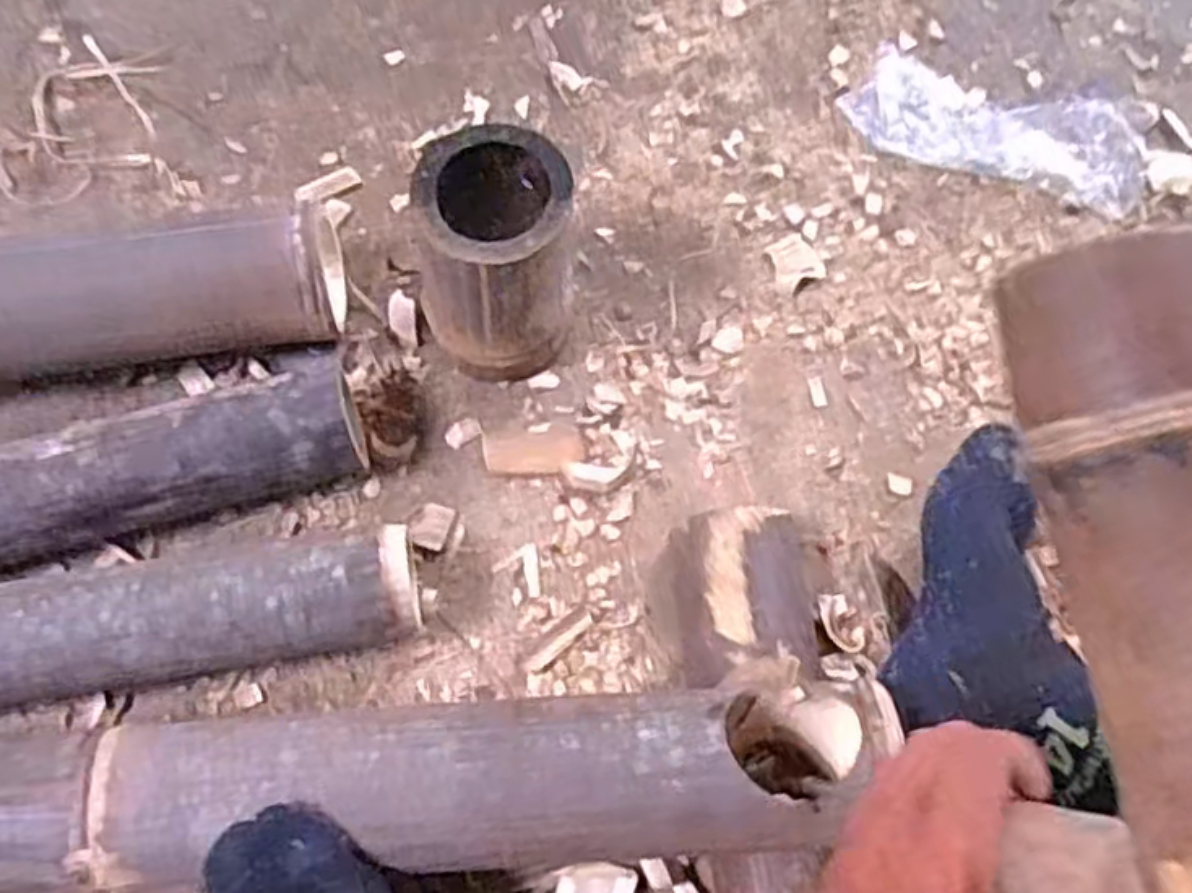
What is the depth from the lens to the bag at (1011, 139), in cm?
77.5
